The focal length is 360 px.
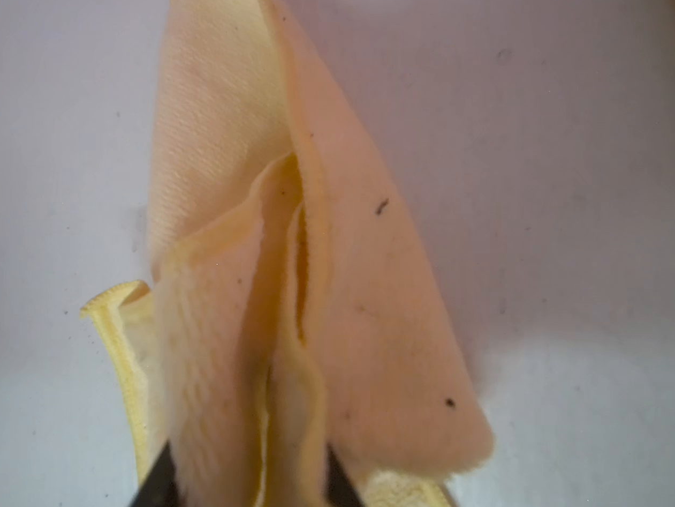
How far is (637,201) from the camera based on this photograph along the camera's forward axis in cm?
13.6

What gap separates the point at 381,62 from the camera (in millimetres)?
143

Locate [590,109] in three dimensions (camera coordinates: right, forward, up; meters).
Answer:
(0.078, 0.135, 0.044)

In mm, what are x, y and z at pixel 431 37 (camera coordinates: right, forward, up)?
(33, 140, 75)

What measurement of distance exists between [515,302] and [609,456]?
0.051m

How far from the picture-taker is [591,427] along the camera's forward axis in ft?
0.466

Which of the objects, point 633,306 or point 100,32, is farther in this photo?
point 100,32

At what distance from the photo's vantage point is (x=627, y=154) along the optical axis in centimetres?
13.5

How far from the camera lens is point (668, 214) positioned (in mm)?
135

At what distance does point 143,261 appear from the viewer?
164 millimetres

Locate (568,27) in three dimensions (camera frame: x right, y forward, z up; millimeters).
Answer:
(73, 135, 70)

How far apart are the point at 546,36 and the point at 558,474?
0.137m

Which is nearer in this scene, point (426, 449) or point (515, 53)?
point (426, 449)

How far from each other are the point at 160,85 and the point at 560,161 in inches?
6.25

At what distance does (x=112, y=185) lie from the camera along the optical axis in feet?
0.539

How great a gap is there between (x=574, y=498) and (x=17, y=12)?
0.338 metres

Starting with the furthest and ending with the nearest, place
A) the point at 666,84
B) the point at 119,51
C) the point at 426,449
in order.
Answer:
1. the point at 119,51
2. the point at 666,84
3. the point at 426,449

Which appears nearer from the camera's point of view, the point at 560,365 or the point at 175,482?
the point at 175,482

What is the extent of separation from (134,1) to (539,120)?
185mm

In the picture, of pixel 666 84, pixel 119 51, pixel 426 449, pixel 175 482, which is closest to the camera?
pixel 175 482

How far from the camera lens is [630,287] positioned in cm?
13.8

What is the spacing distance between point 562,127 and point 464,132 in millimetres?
28

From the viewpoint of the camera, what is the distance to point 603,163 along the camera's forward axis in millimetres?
136
